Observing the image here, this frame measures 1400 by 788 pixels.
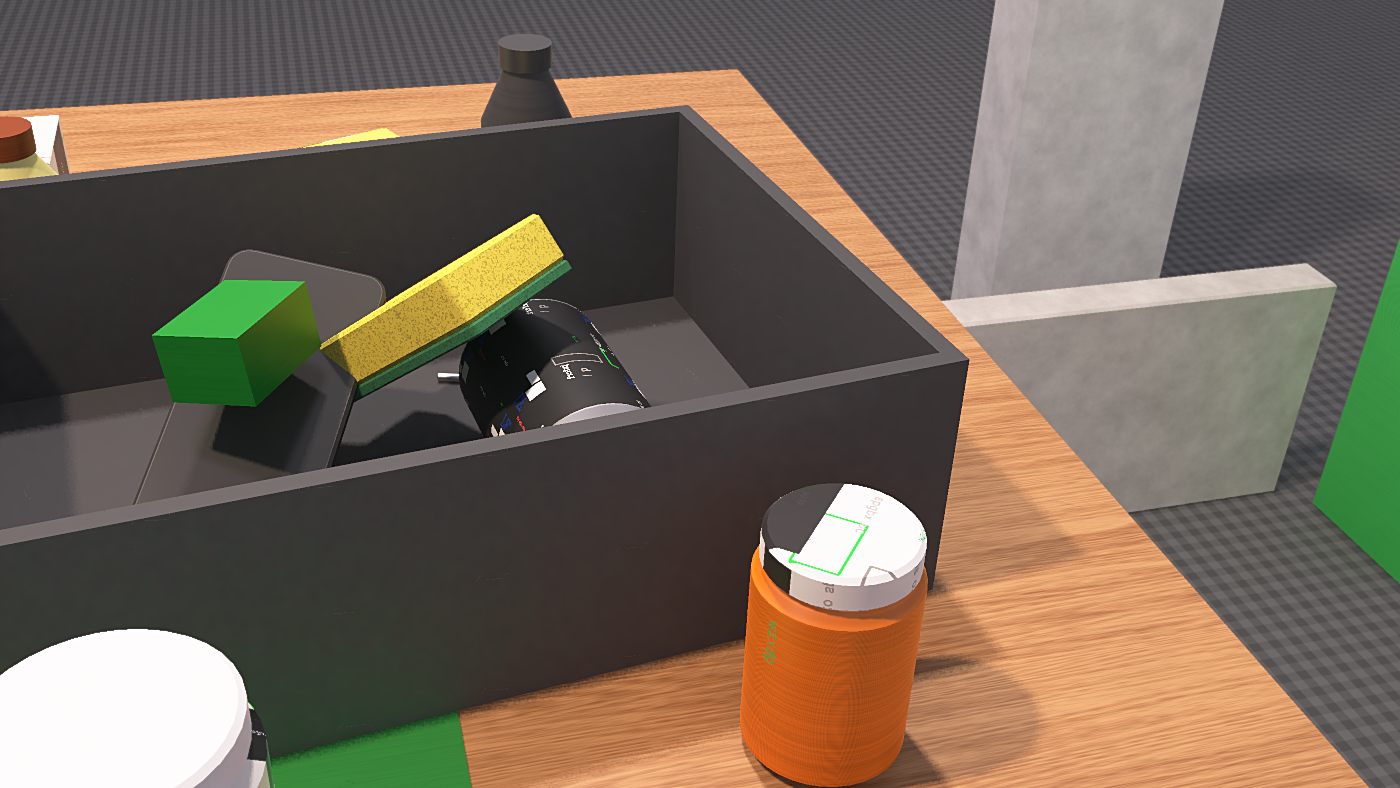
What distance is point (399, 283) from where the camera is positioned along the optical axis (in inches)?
30.97

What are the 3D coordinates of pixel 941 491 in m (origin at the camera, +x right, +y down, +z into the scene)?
(0.103, 0.042, 0.611)

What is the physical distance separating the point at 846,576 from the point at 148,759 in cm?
22.8

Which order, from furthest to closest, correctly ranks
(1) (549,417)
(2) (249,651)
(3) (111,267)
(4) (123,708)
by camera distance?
(3) (111,267) > (1) (549,417) > (2) (249,651) > (4) (123,708)

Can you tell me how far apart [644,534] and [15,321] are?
0.369m

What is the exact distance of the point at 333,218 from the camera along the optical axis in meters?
0.753

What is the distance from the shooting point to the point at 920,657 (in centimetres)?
60.4

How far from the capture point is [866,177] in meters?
3.259

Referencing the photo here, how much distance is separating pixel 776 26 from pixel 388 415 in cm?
363.1

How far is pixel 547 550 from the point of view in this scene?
1.778 ft

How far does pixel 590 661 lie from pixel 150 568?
0.180 meters

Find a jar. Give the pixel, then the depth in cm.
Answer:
(832, 633), 49.4 cm

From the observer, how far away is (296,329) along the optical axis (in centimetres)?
62.9

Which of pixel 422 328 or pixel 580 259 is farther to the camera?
pixel 580 259

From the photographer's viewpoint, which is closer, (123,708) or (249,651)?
(123,708)

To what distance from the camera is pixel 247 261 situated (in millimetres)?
680

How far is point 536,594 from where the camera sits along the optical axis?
551 mm

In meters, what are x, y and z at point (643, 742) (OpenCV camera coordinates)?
(-0.022, 0.136, 0.556)

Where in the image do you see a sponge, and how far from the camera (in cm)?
(449, 306), 60.6 cm
